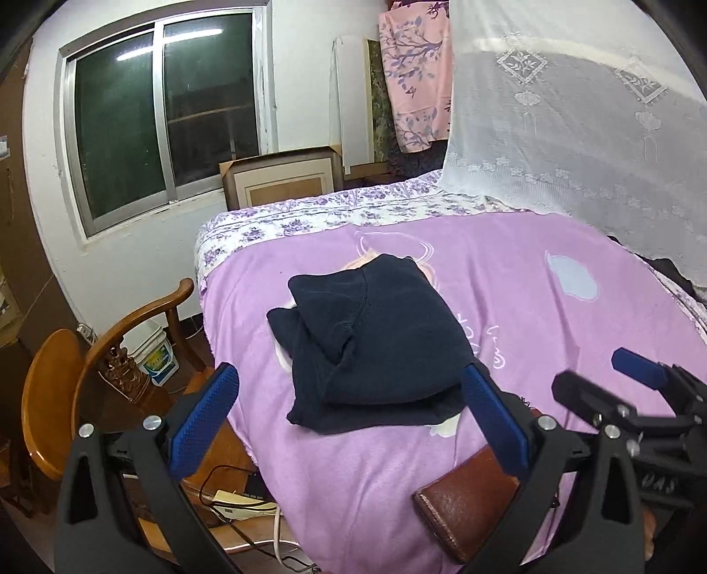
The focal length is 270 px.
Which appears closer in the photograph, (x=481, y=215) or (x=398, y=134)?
(x=481, y=215)

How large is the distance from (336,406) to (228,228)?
542 millimetres

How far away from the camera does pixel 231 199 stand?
123.8 cm

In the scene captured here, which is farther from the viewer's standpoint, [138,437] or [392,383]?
[392,383]

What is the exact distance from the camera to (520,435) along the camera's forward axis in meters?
0.06

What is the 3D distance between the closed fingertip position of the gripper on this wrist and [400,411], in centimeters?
12.4

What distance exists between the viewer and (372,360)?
232mm

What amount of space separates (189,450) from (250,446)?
21.3 centimetres

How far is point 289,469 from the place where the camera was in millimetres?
193

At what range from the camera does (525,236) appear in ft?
1.82

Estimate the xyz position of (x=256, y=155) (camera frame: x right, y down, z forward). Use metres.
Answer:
(-0.534, -0.759, 1.336)

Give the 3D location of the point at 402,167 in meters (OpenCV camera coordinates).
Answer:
(0.309, -0.725, 1.481)

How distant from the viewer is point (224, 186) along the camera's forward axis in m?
1.20

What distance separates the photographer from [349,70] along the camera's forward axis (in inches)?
46.14

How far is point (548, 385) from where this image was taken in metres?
0.24

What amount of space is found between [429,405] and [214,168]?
151.2cm

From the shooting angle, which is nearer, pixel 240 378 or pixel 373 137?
pixel 240 378

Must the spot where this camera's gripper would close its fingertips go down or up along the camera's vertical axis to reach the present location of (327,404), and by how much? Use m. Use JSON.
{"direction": "down", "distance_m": 0.059}

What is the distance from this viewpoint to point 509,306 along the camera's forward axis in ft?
1.17

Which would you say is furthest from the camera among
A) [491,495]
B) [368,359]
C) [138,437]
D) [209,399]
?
[368,359]

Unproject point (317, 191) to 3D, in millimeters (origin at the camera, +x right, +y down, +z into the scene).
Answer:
(-182, -546, 1439)

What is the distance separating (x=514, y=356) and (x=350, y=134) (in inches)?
58.92

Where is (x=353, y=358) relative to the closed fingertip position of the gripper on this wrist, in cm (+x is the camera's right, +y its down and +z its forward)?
(0.2, 2.5, 9.7)

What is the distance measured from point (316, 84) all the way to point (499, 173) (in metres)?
1.08

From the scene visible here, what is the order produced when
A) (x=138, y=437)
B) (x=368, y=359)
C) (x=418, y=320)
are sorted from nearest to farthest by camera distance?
1. (x=138, y=437)
2. (x=368, y=359)
3. (x=418, y=320)

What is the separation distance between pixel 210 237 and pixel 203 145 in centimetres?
97.4

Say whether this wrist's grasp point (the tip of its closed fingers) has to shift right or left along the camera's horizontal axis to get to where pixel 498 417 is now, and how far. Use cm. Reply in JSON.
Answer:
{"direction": "right", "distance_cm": 5.1}
